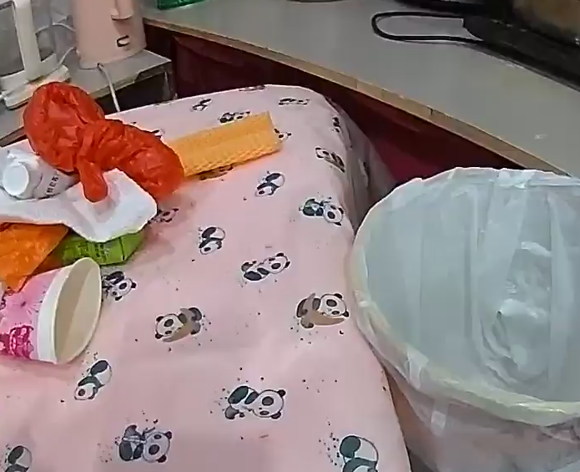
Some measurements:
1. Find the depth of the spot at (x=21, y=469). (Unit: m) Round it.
Estimated at 0.28 m.
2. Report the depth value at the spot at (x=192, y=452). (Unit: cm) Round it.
It's roughly 27 cm from the lens.
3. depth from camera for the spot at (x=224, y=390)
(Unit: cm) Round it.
The camera is 30 cm from the spot at (x=224, y=390).
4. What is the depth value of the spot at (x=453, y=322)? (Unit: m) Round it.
Roughly 0.51 m.
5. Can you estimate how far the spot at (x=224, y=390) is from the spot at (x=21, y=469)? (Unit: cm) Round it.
Just about 15 cm.
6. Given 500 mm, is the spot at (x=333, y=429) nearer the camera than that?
Yes
